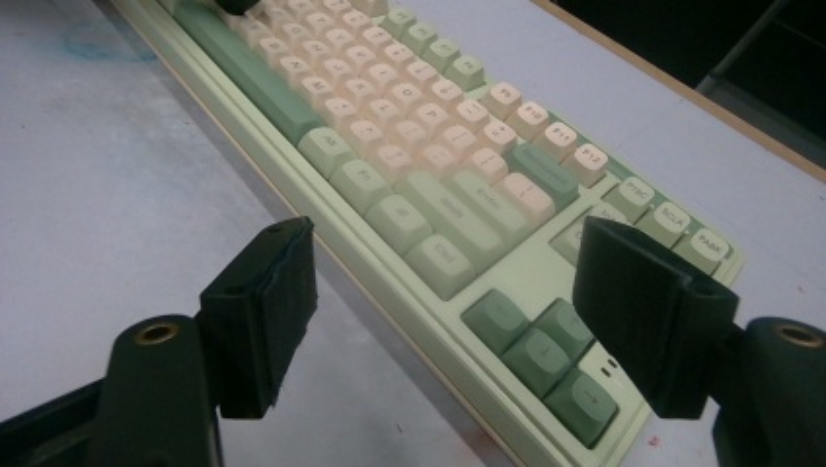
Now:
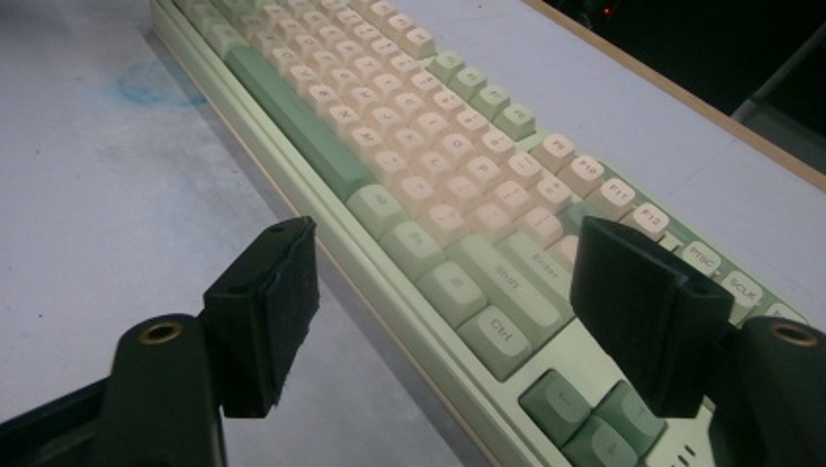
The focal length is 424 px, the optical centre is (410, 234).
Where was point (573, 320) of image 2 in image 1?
[516, 249]
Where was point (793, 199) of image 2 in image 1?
[734, 152]
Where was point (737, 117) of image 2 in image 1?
[698, 93]
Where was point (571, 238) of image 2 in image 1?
[515, 176]
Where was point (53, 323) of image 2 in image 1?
[1, 261]
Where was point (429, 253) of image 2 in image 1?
[376, 188]
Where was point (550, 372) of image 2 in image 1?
[492, 292]
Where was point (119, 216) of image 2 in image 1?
[68, 164]
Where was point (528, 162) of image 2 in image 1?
[476, 108]
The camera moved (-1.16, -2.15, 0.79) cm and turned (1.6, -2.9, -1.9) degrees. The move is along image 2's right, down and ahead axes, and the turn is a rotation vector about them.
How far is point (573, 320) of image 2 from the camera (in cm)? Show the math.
Match in image 1: (516, 249)
Lens distortion: small
With the camera's turn undone = (516, 249) rotated by (-1.6, 2.9, 1.9) degrees = (539, 265)
Disparity in y = 265 - 320 = -55 px
Pixels from centre = 265 - 234 = 31 px
Depth = (focal length * move down - pixels from centre * move ahead) / disparity = (424 * (-2.15) - 31 * 0.79) / (-55) = (-911.6 - 24.49) / (-55) = -936.09 / (-55) = 17.0 cm
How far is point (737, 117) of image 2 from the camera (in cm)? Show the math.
Match in image 1: (698, 93)
Lens distortion: small
With the camera's turn undone = (698, 93) rotated by (-1.6, 2.9, 1.9) degrees = (732, 111)
Disparity in y = 111 - 117 = -6 px, too small to triangulate
Depth ≈ 135.7 cm
